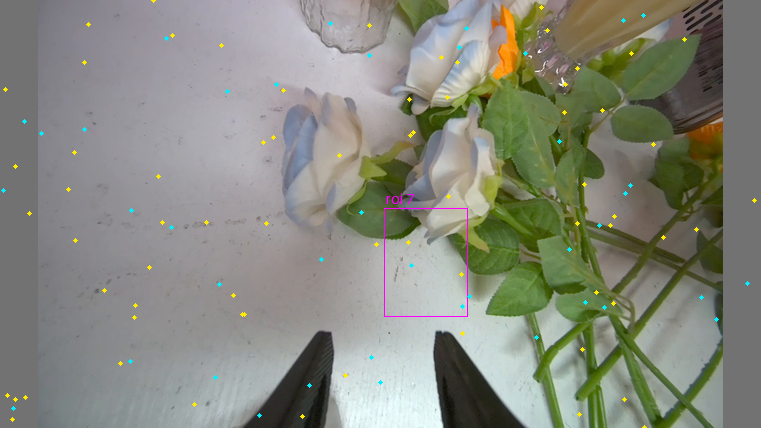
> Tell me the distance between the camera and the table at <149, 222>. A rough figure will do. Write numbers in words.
Fourteen centimetres.
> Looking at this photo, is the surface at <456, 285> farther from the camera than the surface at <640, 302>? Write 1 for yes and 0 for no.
0
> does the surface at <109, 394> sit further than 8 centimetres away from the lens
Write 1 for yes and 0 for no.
1
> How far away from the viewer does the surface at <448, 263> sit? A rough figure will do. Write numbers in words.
Nineteen centimetres.
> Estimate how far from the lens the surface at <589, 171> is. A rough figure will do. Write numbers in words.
Twenty-five centimetres.
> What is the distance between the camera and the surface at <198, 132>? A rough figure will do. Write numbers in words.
Sixteen centimetres.
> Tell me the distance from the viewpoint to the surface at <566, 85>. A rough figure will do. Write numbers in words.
Twenty-five centimetres.
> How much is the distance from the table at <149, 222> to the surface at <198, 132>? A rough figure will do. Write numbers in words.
Six centimetres.
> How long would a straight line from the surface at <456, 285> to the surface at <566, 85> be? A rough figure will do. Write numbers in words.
Twenty-three centimetres.
